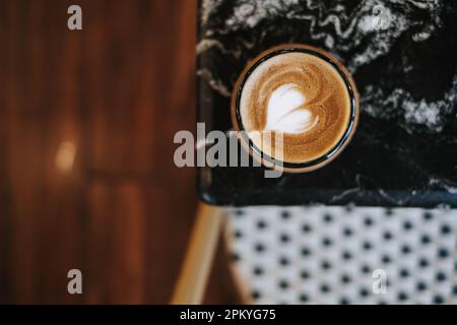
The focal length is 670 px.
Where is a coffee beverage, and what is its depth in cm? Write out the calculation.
Pixel: (297, 106)
Opposite edges: (248, 66), (344, 144)
Apparent size = sqrt((344 - 248)^2 + (144 - 66)^2) = 124 px
True size: about 8.0 cm
Depth = focal length * true size / apparent size = 670 * 8.0 / 124 = 43.2 cm
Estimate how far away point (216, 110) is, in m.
0.454
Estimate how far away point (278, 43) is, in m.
0.455
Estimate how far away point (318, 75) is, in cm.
43.1
